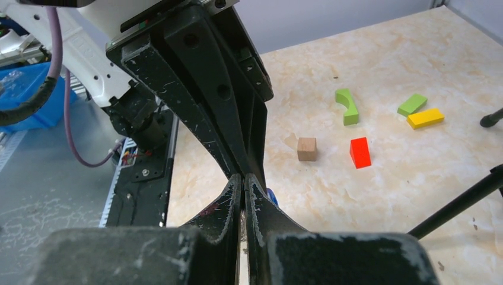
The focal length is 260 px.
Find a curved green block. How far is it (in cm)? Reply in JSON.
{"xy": [343, 94], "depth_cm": 50.1}
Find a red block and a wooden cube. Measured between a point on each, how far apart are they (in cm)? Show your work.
Red block: at (359, 149), depth ≈ 41.8 cm
Wooden cube: at (306, 146), depth ≈ 43.7 cm
Offset across the image ≈ 8.3 cm
Depth offset = 43.7 − 41.8 = 1.9 cm
Total distance = √(offset across the image² + depth offset²) = √(8.3² + 1.9²) = 8.5 cm
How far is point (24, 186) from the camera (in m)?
0.583
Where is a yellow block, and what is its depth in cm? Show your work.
Position in the image: (428, 117)
Edges: (409, 123), (441, 114)
Size in the image = √((441 − 409)² + (123 − 114)²) = 33 px
Actual size ≈ 5.4 cm
Distance = focal length × actual size ÷ size in the image = 260 × 5.4 ÷ 33 = 42.5 cm
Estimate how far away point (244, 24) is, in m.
0.694
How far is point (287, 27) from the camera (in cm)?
70.5
